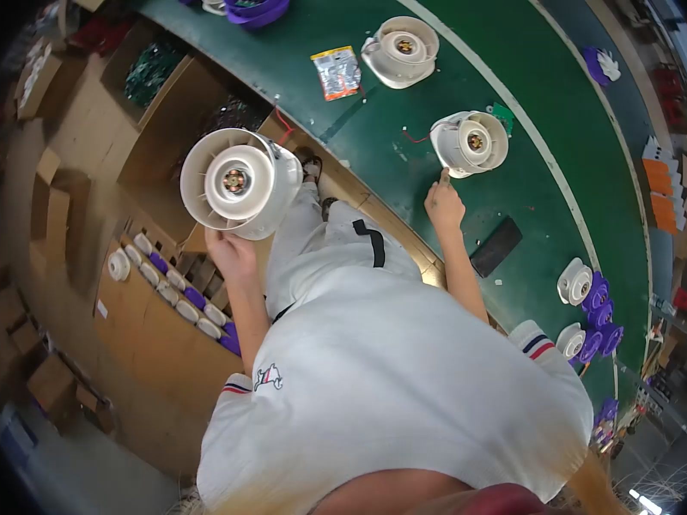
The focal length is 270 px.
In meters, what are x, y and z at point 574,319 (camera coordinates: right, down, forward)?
(0.826, 0.228, 0.659)

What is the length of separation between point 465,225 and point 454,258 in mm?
177

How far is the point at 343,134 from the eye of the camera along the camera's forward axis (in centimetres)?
49.1

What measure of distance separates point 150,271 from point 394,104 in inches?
49.53

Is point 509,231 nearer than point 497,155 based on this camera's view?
No

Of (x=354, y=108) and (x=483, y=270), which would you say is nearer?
(x=354, y=108)

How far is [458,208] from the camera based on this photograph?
17.97 inches

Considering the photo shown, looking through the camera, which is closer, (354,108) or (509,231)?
(354,108)

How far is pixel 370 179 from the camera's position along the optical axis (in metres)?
0.523

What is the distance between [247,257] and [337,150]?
0.287 m

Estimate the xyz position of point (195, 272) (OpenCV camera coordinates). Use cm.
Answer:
(-77.0, 8.1, 122.0)

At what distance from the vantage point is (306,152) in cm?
109.3

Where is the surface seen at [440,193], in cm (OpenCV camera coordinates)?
(18.3, -12.2, 46.7)

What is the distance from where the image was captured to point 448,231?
1.440 ft

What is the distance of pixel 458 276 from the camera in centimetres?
41.5

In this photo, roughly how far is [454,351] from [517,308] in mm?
617

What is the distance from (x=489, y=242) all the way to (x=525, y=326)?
1.186 feet

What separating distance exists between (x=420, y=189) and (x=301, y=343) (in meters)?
0.445

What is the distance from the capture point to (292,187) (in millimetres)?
331

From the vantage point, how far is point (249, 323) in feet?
1.170

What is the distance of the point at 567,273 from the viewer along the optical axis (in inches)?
22.84
